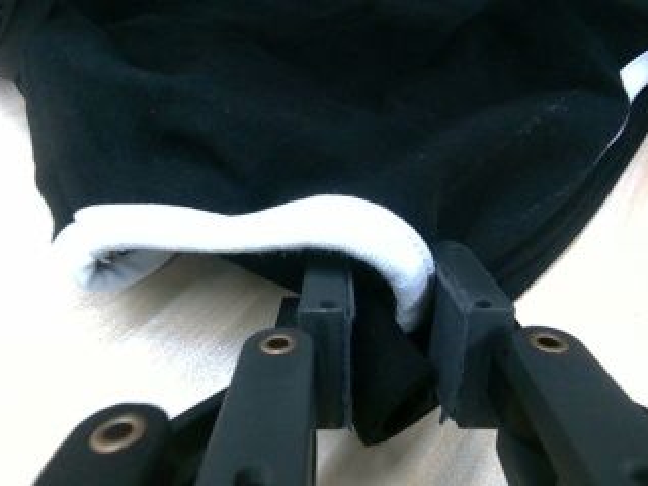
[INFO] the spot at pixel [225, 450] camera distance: 5.0 cm
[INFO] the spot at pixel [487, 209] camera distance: 12.8 cm
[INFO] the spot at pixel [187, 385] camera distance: 10.8 cm
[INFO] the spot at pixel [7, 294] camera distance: 12.2 cm
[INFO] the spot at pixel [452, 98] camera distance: 16.0 cm
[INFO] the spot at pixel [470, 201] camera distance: 12.6 cm
